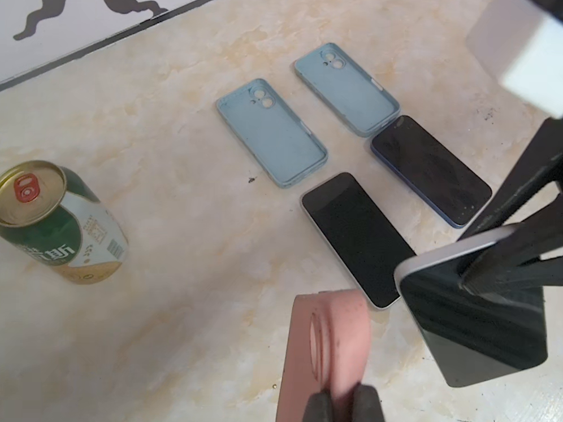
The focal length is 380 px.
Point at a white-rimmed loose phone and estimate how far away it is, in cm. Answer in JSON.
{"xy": [358, 236], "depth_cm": 40.8}
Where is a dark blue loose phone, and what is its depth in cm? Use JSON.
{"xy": [432, 169], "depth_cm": 45.9}
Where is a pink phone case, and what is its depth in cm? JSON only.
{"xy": [325, 339], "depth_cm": 9.7}
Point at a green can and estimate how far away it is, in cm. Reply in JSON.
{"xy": [57, 222], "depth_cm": 28.6}
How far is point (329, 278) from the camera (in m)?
0.392
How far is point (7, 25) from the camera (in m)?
0.468
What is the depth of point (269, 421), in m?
0.327
